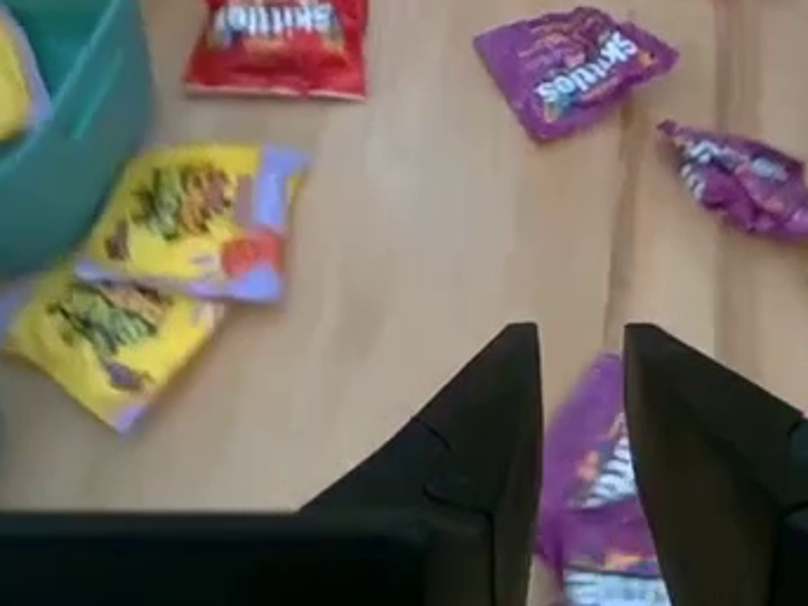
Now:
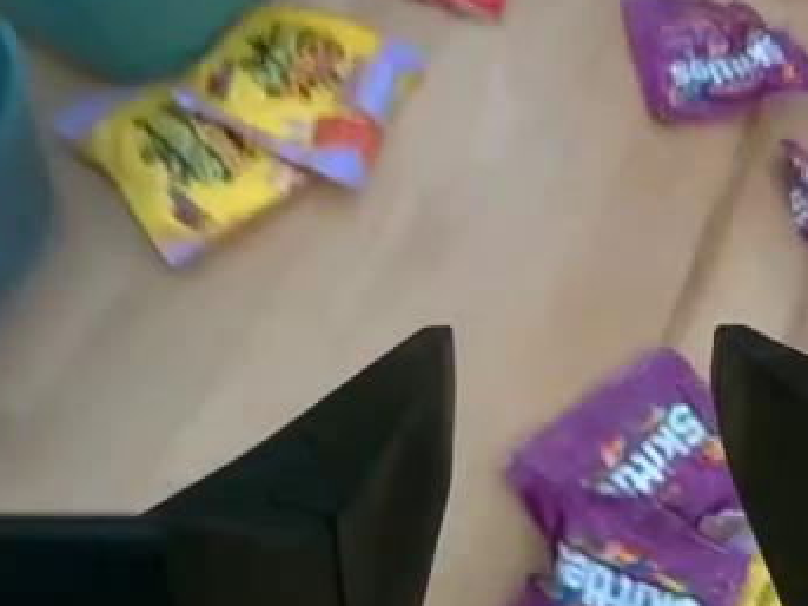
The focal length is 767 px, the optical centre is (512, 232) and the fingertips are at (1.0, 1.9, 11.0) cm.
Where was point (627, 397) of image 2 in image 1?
[591, 409]
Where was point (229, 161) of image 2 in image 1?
[150, 316]
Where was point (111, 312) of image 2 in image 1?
[80, 497]
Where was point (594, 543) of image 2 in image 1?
[595, 557]
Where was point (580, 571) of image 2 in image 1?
[591, 588]
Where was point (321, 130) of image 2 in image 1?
[228, 257]
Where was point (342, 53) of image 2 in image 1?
[226, 176]
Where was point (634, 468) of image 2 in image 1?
[614, 474]
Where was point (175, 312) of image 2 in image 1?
[142, 474]
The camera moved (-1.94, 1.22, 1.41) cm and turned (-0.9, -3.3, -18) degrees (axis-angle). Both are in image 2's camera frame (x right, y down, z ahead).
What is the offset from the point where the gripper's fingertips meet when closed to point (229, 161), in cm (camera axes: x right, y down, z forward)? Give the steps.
Match in image 1: (150, 316)
Lens distortion: small
Without the rotation = (150, 316) rotated by (0.9, 3.3, 18) degrees = (196, 196)
Parallax in y = 196 - 161 = 35 px
Pixels from centre = 196 - 232 = -36 px
Depth = (focal length * move down - pixels from centre * move ahead) / parallax = (767 * 1.22 - (-36) * 1.41) / 35 = (935.74 - (-50.76)) / 35 = 986.5 / 35 = 28.2 cm
Right of the camera = (x - centre x) * depth / focal length = (229 - 512) * 28.2 / 767 = -10.4 cm
Down from the camera = (y - centre y) * depth / focal length = (161 - 232) * 28.2 / 767 = -2.6 cm
Offset = (right, down, depth) - fingertips = (-10.4, -2.6, 28.2) - (1.0, 1.9, 11.0) = (-11.4, -4.5, 17.2) cm
Would the fingertips close on that exact spot? no
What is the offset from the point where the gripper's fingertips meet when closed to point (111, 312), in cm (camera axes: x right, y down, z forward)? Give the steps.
Match in image 1: (80, 497)
Lens distortion: small, but the point shifts too little to triangulate reliably
Estimated depth: about 26.5 cm
Right of the camera = (x - centre x) * depth / focal length = (111 - 512) * 26.5 / 767 = -13.9 cm
Down from the camera = (y - centre y) * depth / focal length = (312 - 232) * 26.5 / 767 = 2.8 cm
Offset = (right, down, depth) - fingertips = (-13.9, 2.8, 26.5) - (1.0, 1.9, 11.0) = (-14.9, 0.9, 15.5) cm
Would the fingertips close on that exact spot? no
